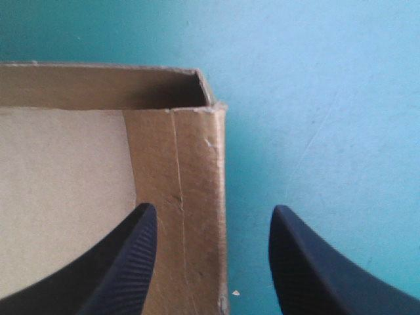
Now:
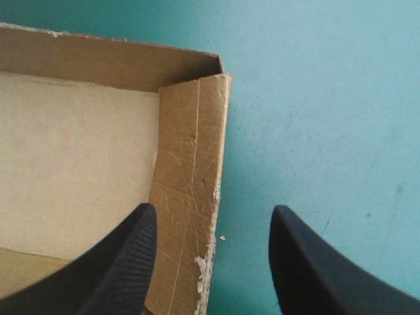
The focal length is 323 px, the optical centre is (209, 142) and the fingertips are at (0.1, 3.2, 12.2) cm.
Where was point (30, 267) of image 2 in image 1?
out of view
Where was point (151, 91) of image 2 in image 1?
[113, 109]
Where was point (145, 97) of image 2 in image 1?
[106, 117]
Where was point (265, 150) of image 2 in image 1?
[282, 174]
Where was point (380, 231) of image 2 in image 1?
out of view
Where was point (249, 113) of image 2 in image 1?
[256, 125]
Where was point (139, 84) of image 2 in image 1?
[94, 105]
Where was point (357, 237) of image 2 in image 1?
[408, 276]
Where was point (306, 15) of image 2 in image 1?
out of view
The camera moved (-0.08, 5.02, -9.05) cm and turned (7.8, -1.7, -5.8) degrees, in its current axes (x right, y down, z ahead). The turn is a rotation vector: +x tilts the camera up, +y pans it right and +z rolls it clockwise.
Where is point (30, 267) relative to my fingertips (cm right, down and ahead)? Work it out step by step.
Match in image 1: out of view, so can't triangulate
Depth by eye ≈ 28.7 cm
Right of the camera ≈ -15.7 cm
Down from the camera ≈ 11.0 cm
From the fingertips = (right, down, depth) - fingertips = (-15.7, 11.0, 28.7) - (0.1, 3.2, 12.2) = (-15.8, 7.8, 16.5) cm
Would closing now pinch that exact spot? no
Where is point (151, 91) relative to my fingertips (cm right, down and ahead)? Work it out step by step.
Match in image 1: (113, 109)
Lens distortion: small
Corrected for the turn = (113, 109) rotated by (-7.8, 1.7, 5.8) degrees = (125, 144)
Parallax in y = 144 - 91 = 53 px
Pixels from centre = 144 - 142 = 2 px
Depth = (focal length * move down - pixels from centre * move ahead) / parallax = (323 * 5.02 - 2 * (-9.05)) / 53 = (1621.46 - (-18.1)) / 53 = 1639.56 / 53 = 30.9 cm
Right of the camera = (x - centre x) * depth / focal length = (151 - 209) * 30.9 / 323 = -5.5 cm
Down from the camera = (y - centre y) * depth / focal length = (91 - 142) * 30.9 / 323 = -4.9 cm
From the fingertips = (right, down, depth) - fingertips = (-5.5, -4.9, 30.9) - (0.1, 3.2, 12.2) = (-5.6, -8.1, 18.7) cm
Would closing now pinch that exact spot? no
